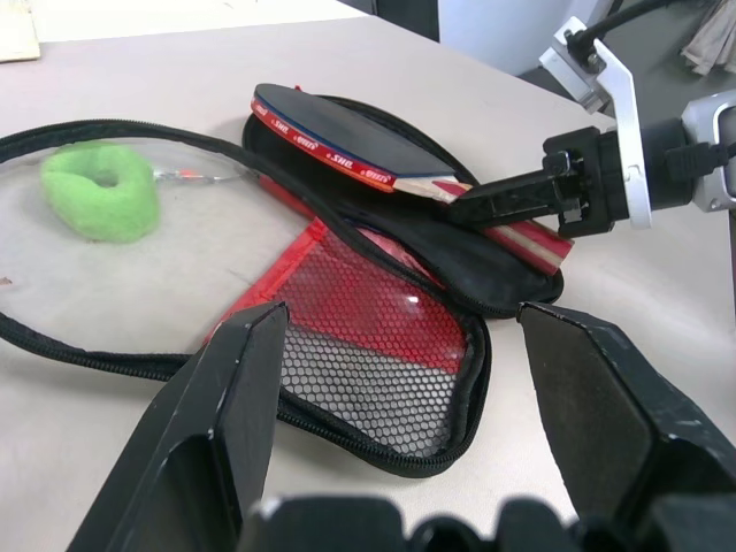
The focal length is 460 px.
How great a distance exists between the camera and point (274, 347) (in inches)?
3.60

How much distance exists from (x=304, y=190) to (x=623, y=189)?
0.582 ft

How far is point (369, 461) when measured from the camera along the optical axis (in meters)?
0.17

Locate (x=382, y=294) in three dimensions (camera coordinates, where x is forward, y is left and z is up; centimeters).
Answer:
(24.4, -0.8, -0.9)

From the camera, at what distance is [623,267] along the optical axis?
0.35 meters

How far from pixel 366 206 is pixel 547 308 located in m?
0.21

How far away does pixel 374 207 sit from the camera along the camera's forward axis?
29.6 cm

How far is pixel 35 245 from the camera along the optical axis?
0.695 ft

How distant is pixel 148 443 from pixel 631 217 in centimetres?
24.5

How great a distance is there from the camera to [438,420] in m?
0.19

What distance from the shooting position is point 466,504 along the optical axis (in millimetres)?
181

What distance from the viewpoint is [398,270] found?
0.26 metres

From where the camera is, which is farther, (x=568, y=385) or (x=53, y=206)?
(x=53, y=206)

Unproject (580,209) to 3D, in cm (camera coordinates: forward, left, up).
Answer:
(25.3, -11.9, 3.8)

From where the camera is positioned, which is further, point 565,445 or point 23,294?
point 23,294

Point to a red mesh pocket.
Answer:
[368, 344]

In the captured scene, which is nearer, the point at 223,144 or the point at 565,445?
the point at 565,445

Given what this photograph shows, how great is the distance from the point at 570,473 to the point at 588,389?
1.8 centimetres
